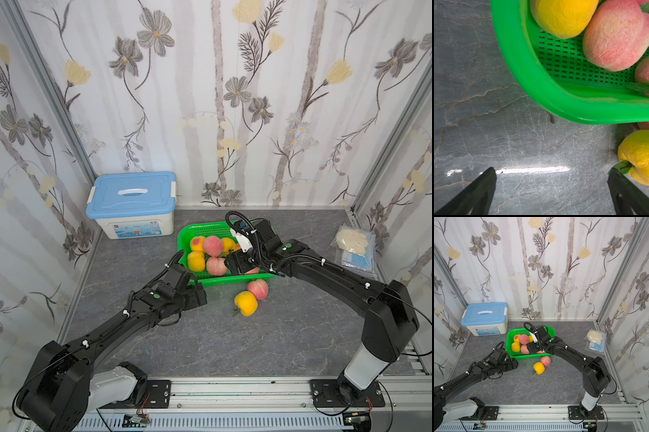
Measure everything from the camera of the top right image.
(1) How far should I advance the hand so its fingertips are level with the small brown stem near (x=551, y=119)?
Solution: 0.083m
